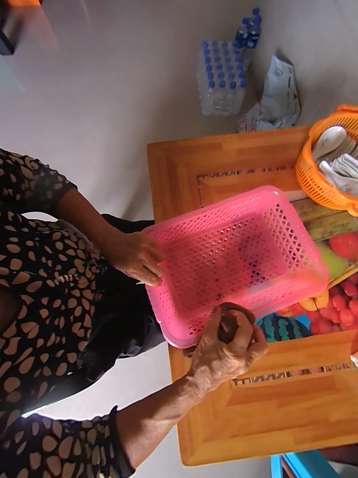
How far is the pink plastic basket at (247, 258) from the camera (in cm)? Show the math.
Opposite edges: (148, 295), (307, 231)
True span ≈ 34.3 cm
Span in the image = √((307 - 148)² + (295 - 231)²) = 171 px
Focal length ≈ 190 px
Depth = focal length · true span / span in the image = 190 · 34.3 / 171 = 38.1 cm
